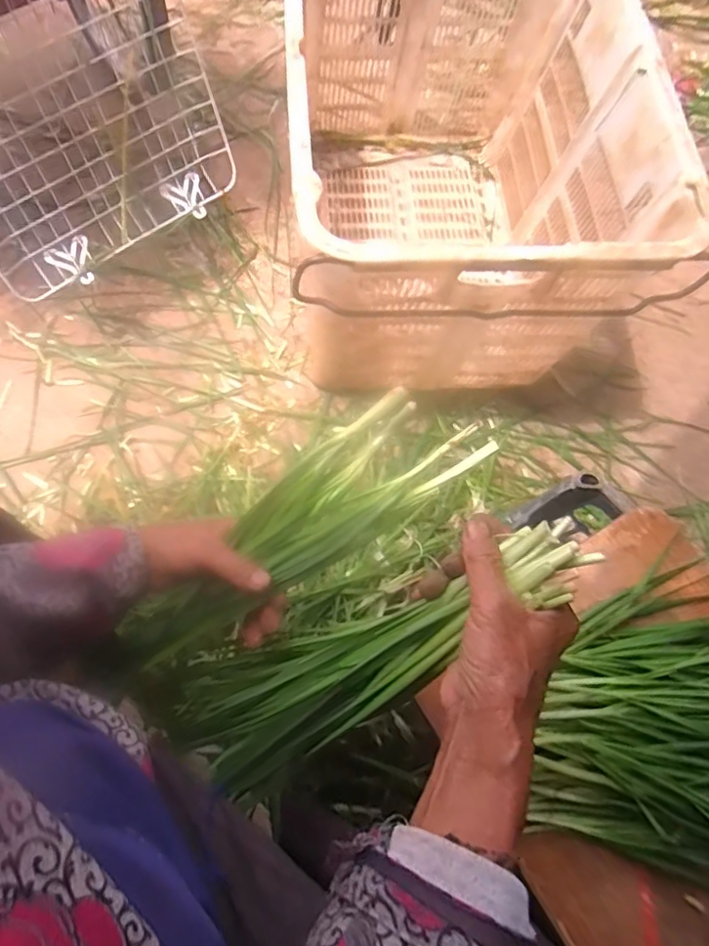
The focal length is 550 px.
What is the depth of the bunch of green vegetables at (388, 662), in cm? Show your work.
Edges: (201, 756), (557, 525)
Physical span ≈ 29.7 cm
Apparent span = √((557 - 201)² + (756 - 525)²) = 424 px
Depth = focal length × physical span / apparent span = 550 × 29.7 / 424 = 38.5 cm
